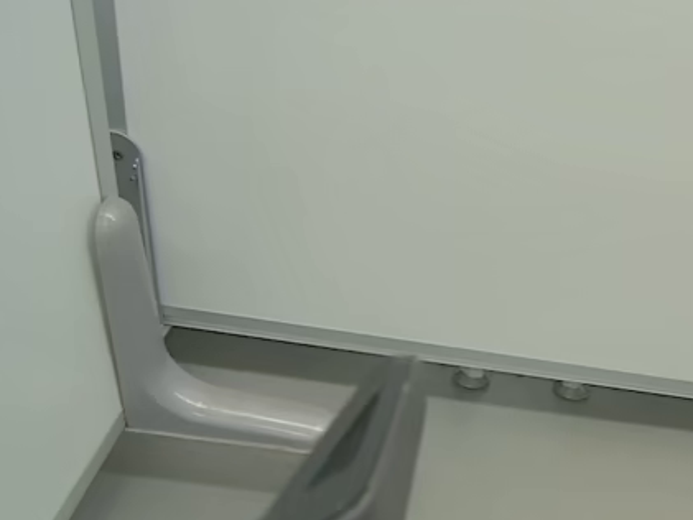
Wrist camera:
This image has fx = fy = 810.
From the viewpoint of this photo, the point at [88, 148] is 21.5 in away.
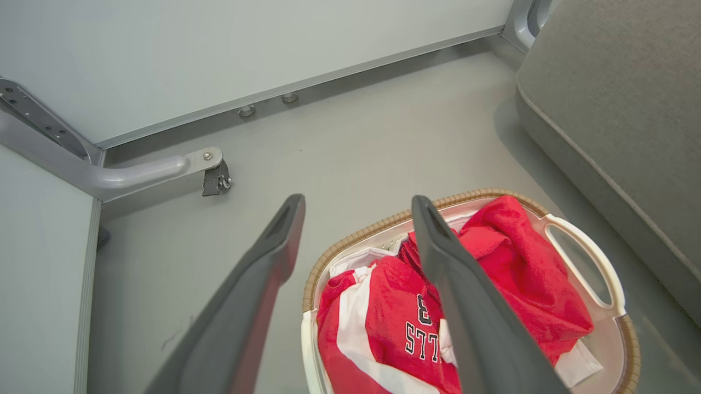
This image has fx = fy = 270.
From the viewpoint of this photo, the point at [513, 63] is 26.6 in away.
